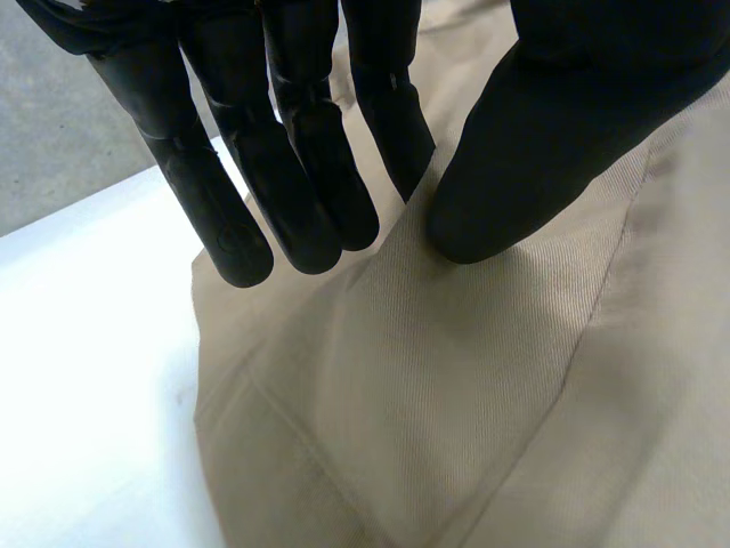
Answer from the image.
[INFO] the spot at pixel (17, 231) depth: 53.2 cm.
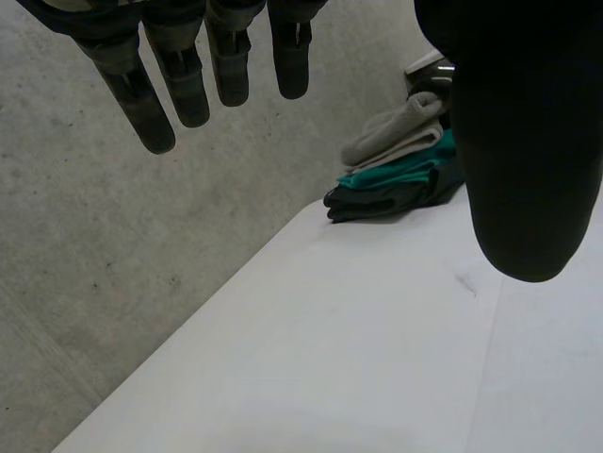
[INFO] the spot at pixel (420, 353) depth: 33.3 cm.
